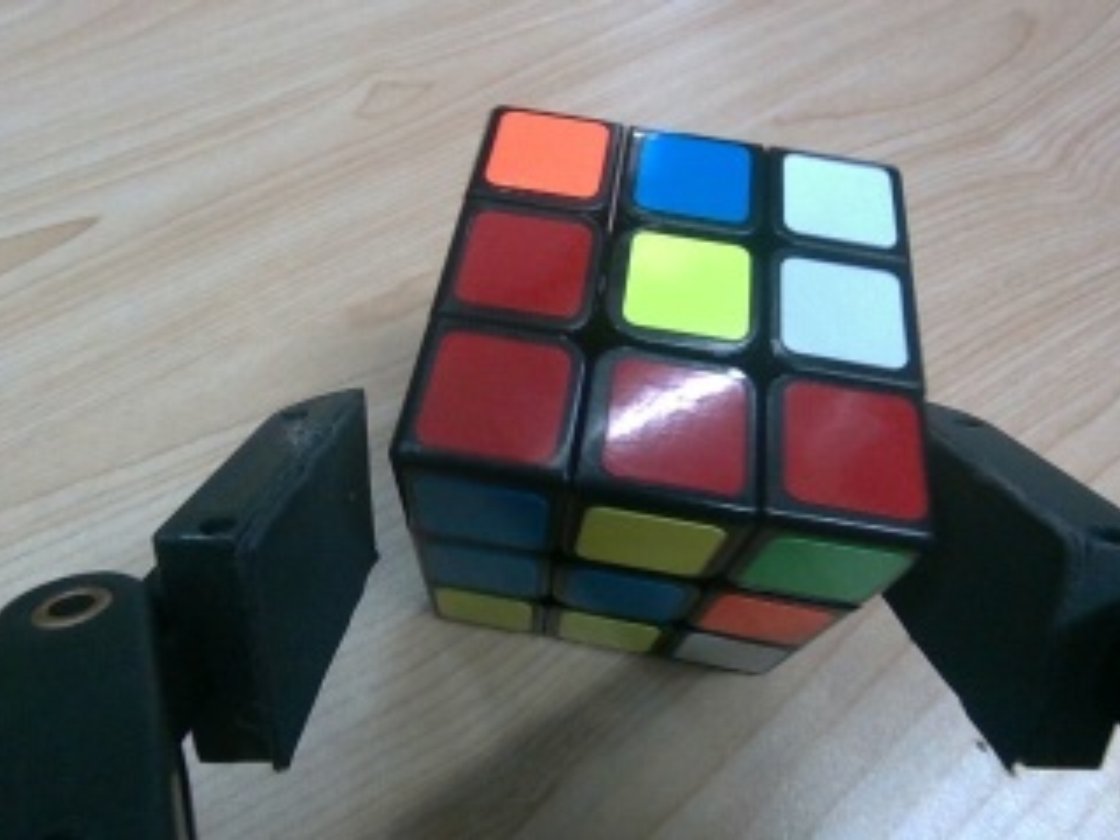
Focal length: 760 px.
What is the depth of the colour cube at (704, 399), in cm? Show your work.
True size ≈ 4.7 cm
Opposite edges: (420, 349), (923, 438)
Apparent size = √((923 − 420)² + (438 − 349)²) = 511 px
Distance = focal length × true size ÷ apparent size = 760 × 4.7 ÷ 511 = 7.0 cm
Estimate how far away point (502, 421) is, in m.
0.067
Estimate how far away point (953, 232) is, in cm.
17.5
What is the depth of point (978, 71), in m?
0.206
